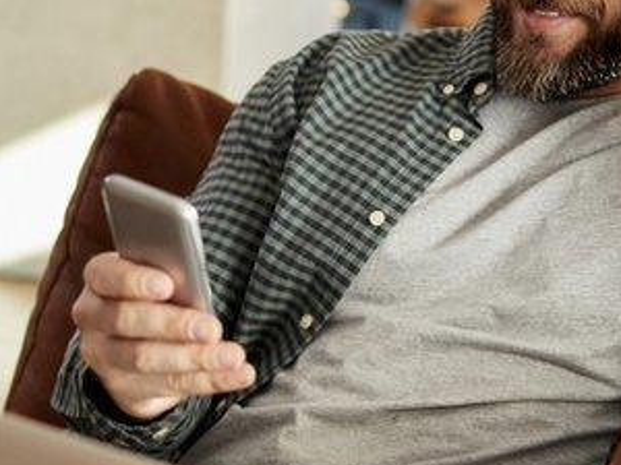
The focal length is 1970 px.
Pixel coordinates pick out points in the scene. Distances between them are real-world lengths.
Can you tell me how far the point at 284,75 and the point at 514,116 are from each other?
21cm

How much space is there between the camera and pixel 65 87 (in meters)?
3.80

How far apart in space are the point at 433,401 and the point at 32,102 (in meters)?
2.35

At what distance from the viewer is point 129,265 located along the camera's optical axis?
55.4 inches

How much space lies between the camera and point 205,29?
3691 mm

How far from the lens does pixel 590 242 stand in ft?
5.43

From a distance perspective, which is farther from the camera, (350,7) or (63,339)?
(350,7)

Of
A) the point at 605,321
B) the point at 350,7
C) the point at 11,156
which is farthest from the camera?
the point at 350,7

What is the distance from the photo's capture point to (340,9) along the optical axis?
5.71m

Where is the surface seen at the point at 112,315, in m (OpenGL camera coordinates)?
(-0.14, -0.06, -1.44)

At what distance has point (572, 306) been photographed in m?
1.62

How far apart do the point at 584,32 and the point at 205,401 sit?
0.46 meters

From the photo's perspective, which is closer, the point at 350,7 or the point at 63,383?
the point at 63,383

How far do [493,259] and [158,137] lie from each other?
42 centimetres

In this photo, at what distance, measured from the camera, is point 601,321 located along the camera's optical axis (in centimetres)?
162

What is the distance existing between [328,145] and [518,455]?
13.6 inches

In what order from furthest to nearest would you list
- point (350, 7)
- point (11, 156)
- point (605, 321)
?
1. point (350, 7)
2. point (11, 156)
3. point (605, 321)

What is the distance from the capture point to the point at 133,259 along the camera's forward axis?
55.3 inches

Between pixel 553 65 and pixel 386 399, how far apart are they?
0.34 metres

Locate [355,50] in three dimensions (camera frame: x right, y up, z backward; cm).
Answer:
(4, 17, -183)

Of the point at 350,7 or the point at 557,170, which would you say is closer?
the point at 557,170

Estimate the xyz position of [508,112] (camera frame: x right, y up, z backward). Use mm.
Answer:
(180, 110, -1797)

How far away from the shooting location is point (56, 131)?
12.6ft
